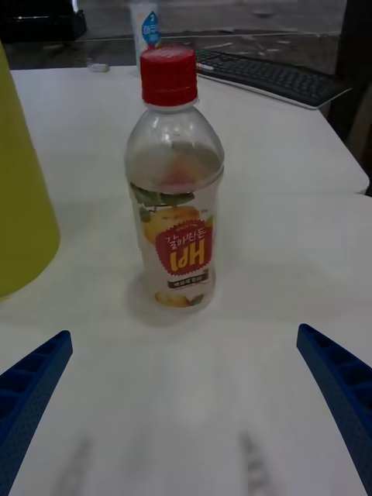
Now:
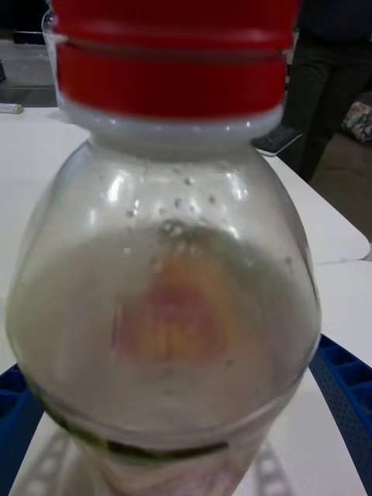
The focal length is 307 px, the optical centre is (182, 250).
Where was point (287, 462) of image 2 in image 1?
[256, 289]
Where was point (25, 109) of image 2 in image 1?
[110, 68]
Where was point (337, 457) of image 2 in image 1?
[286, 291]
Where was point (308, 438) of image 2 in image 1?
[273, 281]
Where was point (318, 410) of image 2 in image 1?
[284, 270]
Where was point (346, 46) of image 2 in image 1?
out of view
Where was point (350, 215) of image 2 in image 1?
out of view
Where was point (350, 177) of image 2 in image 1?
out of view
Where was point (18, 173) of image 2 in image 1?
[108, 121]
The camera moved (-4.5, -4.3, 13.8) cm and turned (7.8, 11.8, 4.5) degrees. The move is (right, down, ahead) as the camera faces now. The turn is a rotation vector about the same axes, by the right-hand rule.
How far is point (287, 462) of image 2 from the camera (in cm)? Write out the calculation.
Same point in image 1: (256, 289)
Lens distortion: too large to triangulate
Depth ≈ 17.3 cm
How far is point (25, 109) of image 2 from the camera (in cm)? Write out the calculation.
Same point in image 1: (110, 68)
Lens distortion: small
Corrected for the turn = (110, 68) rotated by (-7.8, -11.8, -4.5) degrees = (34, 118)
Parallax in x = 34 − 25 = 9 px, too small to triangulate
Depth ≈ 66.8 cm
